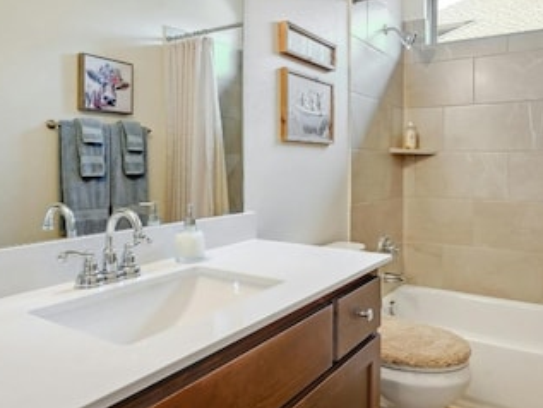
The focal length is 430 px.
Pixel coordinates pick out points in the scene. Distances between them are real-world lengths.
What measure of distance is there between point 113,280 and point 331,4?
159 centimetres

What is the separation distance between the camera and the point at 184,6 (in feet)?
4.45

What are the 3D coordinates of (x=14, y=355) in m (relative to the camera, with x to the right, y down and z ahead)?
(-0.37, 0.22, 0.73)

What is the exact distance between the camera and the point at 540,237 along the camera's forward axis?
228cm

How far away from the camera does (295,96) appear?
1792mm

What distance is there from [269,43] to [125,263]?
3.26 feet

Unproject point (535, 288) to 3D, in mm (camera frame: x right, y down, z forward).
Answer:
(1504, 478, 2311)

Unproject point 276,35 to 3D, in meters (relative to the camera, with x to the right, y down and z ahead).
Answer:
(0.03, -0.68, 1.69)

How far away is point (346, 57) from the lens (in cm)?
216

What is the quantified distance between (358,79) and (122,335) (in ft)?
5.68

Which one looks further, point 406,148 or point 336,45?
point 406,148

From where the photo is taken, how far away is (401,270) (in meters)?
2.73

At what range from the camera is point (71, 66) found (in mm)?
1119

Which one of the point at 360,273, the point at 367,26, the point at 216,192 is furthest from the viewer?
the point at 367,26

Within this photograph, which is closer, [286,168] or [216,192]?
[216,192]

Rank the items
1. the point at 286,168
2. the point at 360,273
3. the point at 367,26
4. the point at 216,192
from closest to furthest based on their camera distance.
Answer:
the point at 360,273 < the point at 216,192 < the point at 286,168 < the point at 367,26

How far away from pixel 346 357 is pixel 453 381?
0.67 m

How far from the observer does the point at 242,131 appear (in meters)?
1.60

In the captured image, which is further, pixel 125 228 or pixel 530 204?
pixel 530 204

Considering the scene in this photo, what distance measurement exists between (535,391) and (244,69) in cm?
182

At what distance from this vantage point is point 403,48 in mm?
2670

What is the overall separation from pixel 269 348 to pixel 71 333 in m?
0.34

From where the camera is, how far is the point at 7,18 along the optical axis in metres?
1.01
